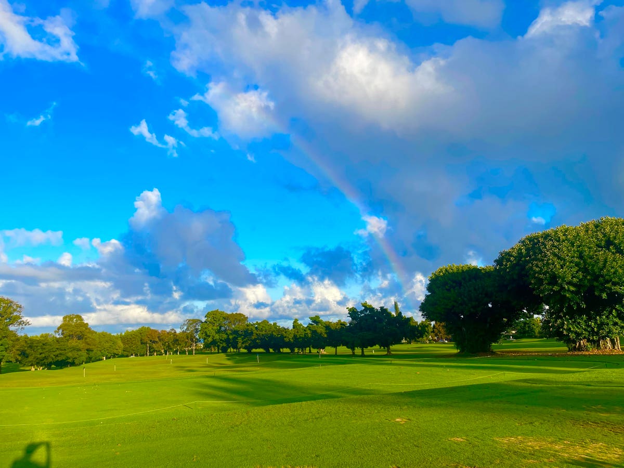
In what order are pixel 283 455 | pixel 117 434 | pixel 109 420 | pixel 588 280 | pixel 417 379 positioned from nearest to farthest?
pixel 283 455, pixel 117 434, pixel 109 420, pixel 417 379, pixel 588 280

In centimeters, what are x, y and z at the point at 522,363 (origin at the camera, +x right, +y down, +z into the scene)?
(1749, 1075, 3291)

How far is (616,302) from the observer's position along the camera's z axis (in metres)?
38.9

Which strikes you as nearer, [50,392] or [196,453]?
[196,453]

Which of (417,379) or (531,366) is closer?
(417,379)

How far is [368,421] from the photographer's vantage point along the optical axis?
9.84 metres

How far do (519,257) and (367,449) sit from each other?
1646 inches

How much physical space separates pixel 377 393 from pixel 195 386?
15808mm

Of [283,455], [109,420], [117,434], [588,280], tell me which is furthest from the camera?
[588,280]

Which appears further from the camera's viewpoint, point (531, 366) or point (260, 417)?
point (531, 366)

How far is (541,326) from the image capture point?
4578 cm

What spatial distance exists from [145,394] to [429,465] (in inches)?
916

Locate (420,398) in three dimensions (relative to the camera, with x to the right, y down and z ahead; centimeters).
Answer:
(358, 541, 1305)

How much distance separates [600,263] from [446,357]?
22884mm

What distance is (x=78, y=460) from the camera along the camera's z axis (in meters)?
8.39

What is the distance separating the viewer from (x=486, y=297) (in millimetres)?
53500

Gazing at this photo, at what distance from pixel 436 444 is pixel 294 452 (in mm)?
2680

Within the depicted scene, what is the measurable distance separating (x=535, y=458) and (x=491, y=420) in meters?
2.88

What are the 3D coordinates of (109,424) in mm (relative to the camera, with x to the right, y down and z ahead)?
(-7033, 6617, 13773)

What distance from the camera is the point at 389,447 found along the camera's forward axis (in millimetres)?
7422

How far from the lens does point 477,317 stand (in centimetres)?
5744

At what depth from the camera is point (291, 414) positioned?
11.5m

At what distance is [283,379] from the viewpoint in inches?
1166
